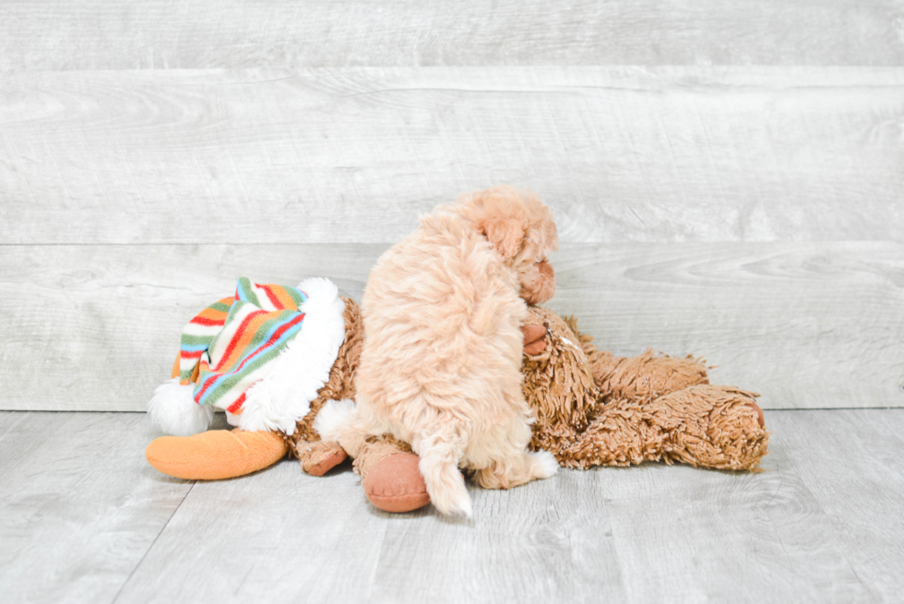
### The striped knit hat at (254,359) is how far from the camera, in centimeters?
71.1 cm from the camera.

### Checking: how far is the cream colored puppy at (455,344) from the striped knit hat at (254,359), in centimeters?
Looks like 17.2 cm.

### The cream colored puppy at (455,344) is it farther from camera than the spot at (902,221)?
no

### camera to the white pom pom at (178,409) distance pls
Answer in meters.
I'd estimate 0.730 m.

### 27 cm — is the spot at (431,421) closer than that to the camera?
no

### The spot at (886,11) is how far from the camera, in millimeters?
Looks like 770 mm.

